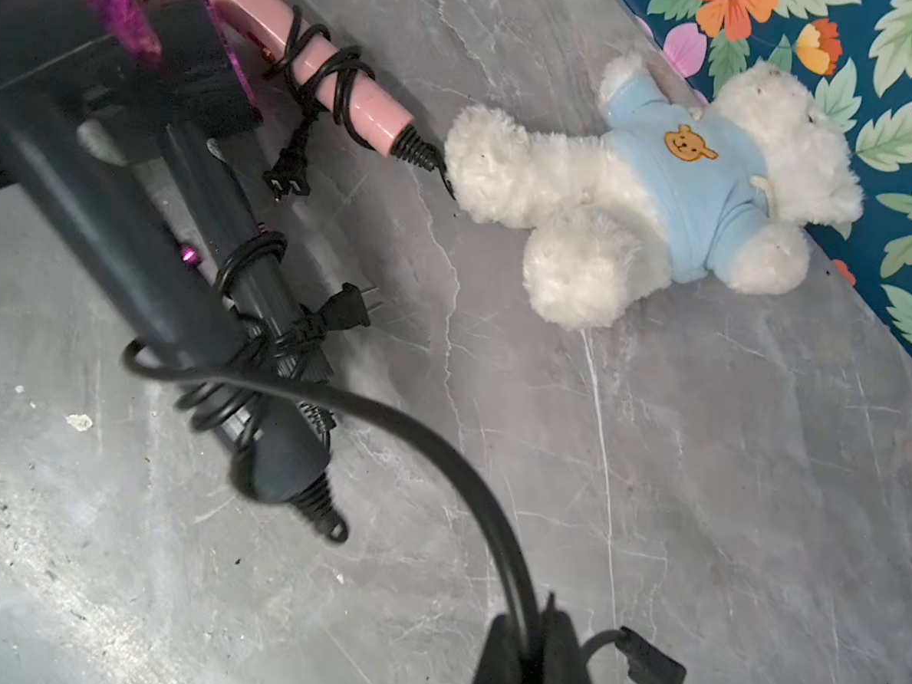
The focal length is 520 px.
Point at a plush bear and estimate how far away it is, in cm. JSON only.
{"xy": [678, 198], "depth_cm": 34.8}
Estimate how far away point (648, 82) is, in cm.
40.4
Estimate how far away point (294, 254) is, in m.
0.361
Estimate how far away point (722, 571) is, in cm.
41.2
